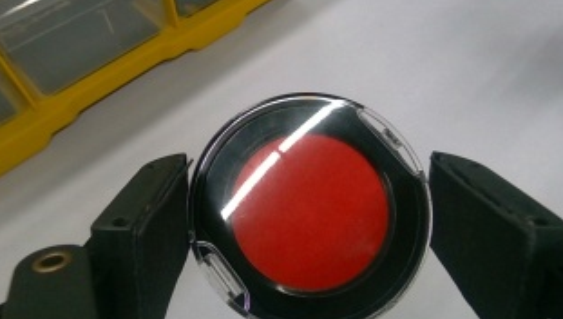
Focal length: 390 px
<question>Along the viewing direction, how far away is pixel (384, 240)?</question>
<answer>Around 81 millimeters.</answer>
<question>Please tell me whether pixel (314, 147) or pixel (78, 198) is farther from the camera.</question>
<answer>Pixel (78, 198) lies farther out.</answer>
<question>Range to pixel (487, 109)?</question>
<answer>I'd estimate 308 millimeters.</answer>
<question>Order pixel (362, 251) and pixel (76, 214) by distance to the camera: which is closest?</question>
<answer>Closer: pixel (362, 251)</answer>
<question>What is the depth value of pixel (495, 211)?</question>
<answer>Looks like 75 millimeters.</answer>
